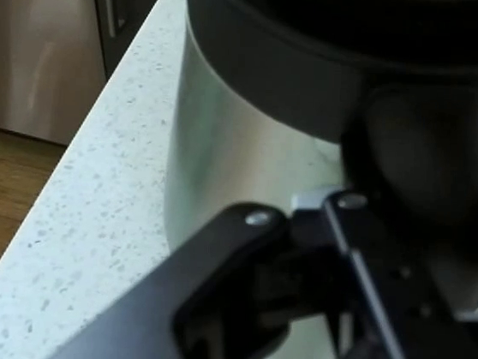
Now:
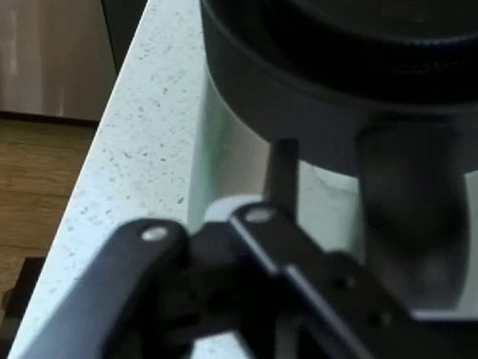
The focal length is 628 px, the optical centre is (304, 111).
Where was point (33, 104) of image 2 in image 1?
[23, 123]
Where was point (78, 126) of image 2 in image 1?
hidden
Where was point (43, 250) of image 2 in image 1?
hidden
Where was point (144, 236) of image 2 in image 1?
on the gripper
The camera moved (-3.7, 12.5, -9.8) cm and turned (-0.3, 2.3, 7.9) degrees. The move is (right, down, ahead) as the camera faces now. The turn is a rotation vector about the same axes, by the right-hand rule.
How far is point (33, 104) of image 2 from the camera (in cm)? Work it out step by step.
Same point in image 1: (23, 123)
Lens distortion: small
With the camera's turn undone = (23, 123) rotated by (0.3, -2.3, -7.9) degrees = (-3, 161)
Parallax in y = 161 - 104 = 57 px
Pixels from centre = 161 - 111 = 50 px
Depth = (focal length * move down - pixels from centre * move ahead) / parallax = (628 * 12.5 - 50 * (-9.8)) / 57 = (7850 - (-490)) / 57 = 8340 / 57 = 146.3 cm
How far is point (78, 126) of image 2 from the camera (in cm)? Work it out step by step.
Same point in image 1: hidden, so can't triangulate
Depth by eye: about 153.3 cm
